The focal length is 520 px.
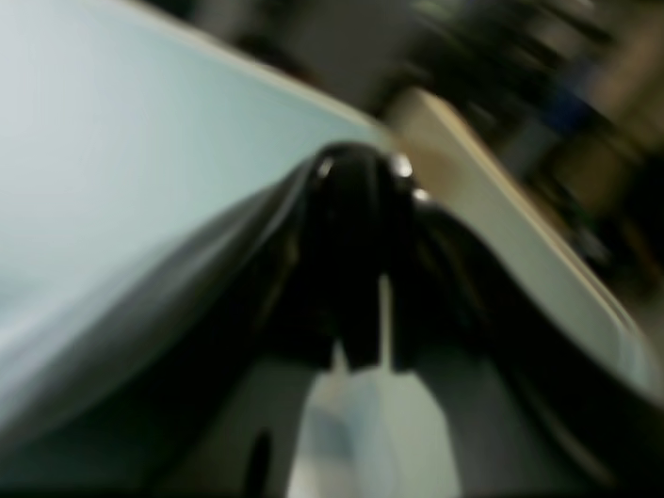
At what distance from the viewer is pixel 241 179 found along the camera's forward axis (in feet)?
1.924

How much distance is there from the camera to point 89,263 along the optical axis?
2.082 ft

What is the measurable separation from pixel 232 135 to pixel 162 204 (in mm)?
117

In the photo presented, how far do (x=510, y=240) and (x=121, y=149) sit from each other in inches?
16.84

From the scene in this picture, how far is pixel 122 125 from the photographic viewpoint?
1.818 ft

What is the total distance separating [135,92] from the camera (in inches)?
21.20

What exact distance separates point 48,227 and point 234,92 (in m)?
0.266

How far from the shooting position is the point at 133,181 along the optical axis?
23.00 inches

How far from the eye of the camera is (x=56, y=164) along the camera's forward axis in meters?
0.573

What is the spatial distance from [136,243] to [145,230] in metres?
0.022

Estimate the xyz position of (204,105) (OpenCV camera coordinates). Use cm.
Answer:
(-13.1, -15.0, 54.6)

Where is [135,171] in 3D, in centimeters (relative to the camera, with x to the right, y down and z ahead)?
(-21.2, -8.5, 57.9)

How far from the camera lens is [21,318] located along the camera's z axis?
673 mm

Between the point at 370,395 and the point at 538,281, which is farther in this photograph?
the point at 370,395

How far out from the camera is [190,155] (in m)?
0.571

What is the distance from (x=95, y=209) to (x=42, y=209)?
0.056m

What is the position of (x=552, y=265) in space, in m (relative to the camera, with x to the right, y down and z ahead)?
(0.216, 0.016, 0.491)

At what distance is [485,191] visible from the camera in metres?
0.594

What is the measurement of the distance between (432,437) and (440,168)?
1.092ft

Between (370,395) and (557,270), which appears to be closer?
(557,270)
